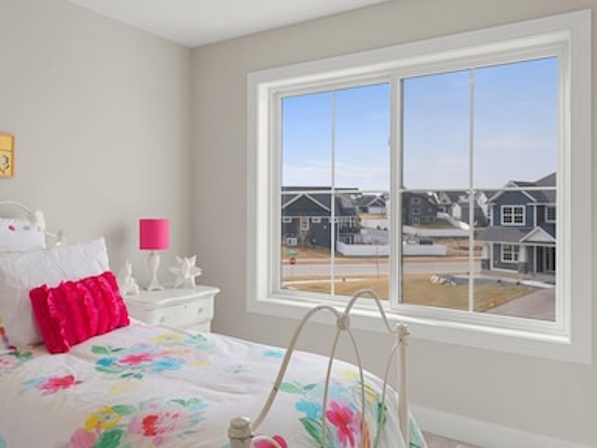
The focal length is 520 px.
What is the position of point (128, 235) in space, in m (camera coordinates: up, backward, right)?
(-0.08, -3.59, -1.20)

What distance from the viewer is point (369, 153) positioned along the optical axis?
12.0ft

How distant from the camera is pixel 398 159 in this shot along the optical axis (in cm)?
348

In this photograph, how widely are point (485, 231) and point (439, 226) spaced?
0.27m

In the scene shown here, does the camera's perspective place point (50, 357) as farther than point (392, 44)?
No

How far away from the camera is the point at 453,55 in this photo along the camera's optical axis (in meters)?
3.21

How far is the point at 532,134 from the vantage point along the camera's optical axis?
3.13 meters

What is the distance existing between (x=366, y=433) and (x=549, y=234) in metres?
1.95

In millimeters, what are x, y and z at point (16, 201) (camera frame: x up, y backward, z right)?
(128, -2829, -1615)

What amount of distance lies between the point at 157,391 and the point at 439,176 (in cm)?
233

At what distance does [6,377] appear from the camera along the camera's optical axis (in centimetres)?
173

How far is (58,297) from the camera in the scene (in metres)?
2.12

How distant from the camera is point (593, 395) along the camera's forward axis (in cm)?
287

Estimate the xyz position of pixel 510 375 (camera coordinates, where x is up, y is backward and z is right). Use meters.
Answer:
(-0.82, -3.06, 1.14)

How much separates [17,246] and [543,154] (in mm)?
2865

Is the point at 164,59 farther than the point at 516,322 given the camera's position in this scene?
Yes

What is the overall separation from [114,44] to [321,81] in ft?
4.82

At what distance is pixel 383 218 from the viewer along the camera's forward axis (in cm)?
359

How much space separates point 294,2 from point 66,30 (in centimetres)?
144

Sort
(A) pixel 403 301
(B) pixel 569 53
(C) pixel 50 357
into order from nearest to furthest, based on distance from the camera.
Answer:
(C) pixel 50 357, (B) pixel 569 53, (A) pixel 403 301

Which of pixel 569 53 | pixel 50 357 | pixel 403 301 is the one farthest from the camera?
pixel 403 301

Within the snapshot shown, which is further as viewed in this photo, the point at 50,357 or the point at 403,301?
the point at 403,301

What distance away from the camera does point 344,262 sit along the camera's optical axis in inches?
148
